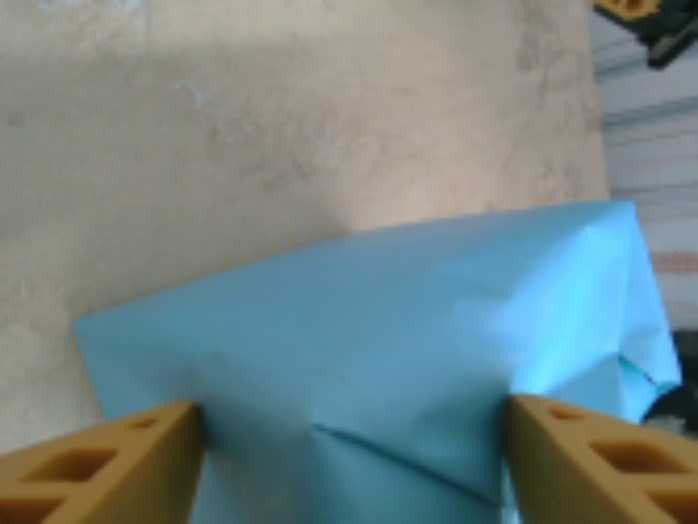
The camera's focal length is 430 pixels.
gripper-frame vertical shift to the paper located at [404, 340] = up: 2 cm
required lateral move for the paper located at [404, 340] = right
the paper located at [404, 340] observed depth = 9 cm
